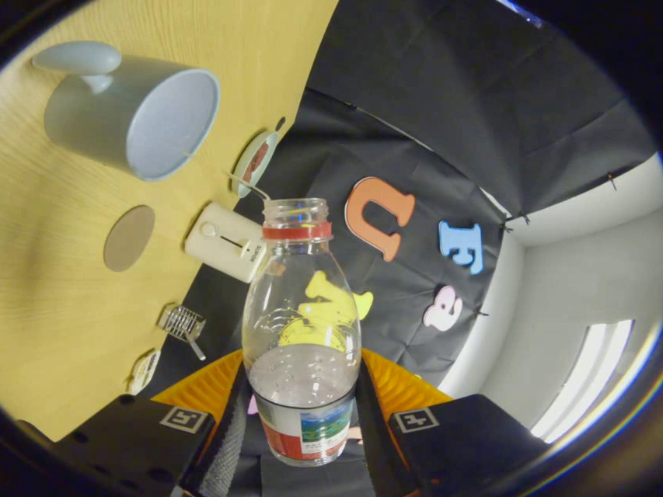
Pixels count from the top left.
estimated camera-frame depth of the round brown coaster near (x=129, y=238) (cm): 24.8
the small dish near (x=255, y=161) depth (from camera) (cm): 55.5
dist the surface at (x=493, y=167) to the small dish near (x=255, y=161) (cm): 116.3
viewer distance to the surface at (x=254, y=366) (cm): 10.0
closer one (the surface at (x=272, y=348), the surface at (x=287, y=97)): surface at (x=272, y=348)
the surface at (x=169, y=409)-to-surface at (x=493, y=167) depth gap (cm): 99.8
